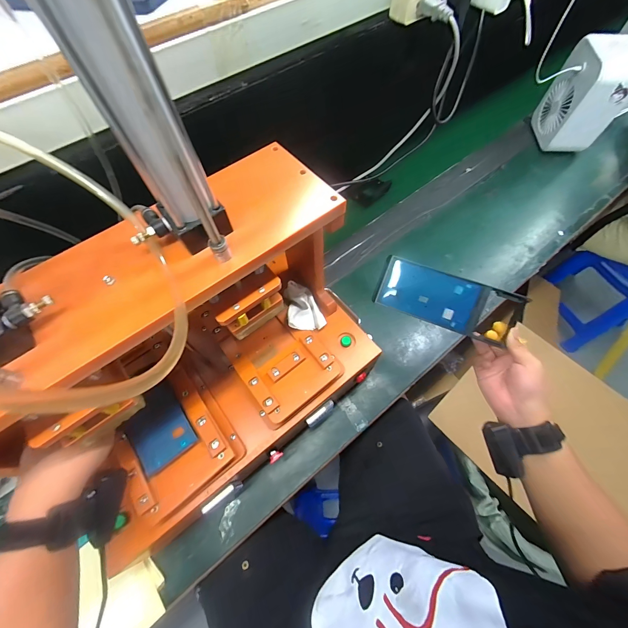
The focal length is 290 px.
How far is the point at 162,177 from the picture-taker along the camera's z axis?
0.671 feet

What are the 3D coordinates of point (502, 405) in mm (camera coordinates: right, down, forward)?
(275, 134, 425)

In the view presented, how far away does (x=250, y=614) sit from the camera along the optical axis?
1.448 feet

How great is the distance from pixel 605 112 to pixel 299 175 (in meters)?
0.96

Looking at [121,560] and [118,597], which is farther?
[118,597]

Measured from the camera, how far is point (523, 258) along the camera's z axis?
26.65 inches

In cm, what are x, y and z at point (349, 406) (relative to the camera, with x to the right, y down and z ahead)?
(6.6, 17.0, 53.9)

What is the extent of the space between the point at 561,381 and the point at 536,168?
63.9cm

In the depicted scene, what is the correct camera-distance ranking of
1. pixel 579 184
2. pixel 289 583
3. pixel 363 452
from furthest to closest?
pixel 579 184
pixel 363 452
pixel 289 583

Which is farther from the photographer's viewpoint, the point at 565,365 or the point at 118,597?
the point at 565,365

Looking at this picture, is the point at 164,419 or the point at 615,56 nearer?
the point at 164,419

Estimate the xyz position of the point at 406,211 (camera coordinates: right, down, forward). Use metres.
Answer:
(0.238, -0.265, 0.751)

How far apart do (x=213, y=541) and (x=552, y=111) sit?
1318 millimetres

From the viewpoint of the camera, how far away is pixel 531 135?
2.891 feet

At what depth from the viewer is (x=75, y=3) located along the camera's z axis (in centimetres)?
13.0

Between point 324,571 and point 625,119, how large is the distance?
165.1 centimetres

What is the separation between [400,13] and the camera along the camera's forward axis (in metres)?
0.36

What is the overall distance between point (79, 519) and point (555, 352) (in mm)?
1112

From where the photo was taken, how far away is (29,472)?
0.28 metres

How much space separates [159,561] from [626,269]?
1626 millimetres

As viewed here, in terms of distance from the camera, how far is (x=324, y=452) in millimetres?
503

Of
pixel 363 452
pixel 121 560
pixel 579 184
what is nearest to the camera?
pixel 121 560

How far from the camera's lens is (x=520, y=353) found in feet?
1.38
